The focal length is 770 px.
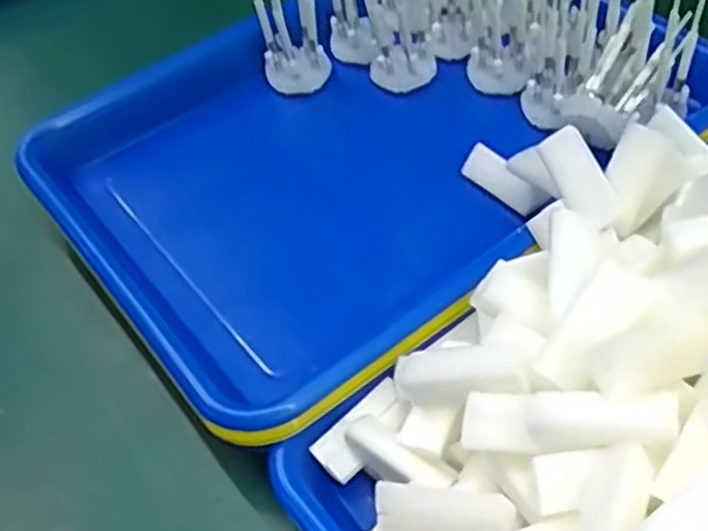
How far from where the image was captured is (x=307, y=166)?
45.8 cm

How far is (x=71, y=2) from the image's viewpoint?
0.662 meters

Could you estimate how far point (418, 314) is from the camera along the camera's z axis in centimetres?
32.3

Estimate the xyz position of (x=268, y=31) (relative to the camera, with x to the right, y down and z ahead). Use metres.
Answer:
(-0.048, -0.133, 0.465)

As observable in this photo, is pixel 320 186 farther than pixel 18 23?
No

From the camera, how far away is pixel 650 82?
0.398m

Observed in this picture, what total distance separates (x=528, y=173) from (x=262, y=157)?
160 millimetres

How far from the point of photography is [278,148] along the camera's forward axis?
1.520 ft

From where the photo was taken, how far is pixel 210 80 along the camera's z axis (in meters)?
0.480

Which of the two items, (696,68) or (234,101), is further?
(234,101)

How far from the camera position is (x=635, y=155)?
1.079 ft

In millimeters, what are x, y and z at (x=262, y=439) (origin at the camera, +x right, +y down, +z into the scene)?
(-36, 69, 302)

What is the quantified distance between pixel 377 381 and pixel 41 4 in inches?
19.19

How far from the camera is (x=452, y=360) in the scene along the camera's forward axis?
0.279m

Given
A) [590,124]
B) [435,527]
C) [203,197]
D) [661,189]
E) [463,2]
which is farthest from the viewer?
[463,2]

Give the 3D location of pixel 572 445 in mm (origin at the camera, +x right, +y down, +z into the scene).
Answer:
(67, 55, 226)

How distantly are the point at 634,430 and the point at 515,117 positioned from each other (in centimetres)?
25.9

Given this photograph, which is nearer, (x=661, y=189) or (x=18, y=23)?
(x=661, y=189)

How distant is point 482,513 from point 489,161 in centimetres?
21.4

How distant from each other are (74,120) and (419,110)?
0.194 meters

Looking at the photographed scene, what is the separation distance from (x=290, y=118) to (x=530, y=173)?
169 millimetres

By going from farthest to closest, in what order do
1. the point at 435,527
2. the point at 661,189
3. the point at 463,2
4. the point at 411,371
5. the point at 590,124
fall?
the point at 463,2
the point at 590,124
the point at 661,189
the point at 411,371
the point at 435,527

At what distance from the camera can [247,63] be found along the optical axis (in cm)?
48.3
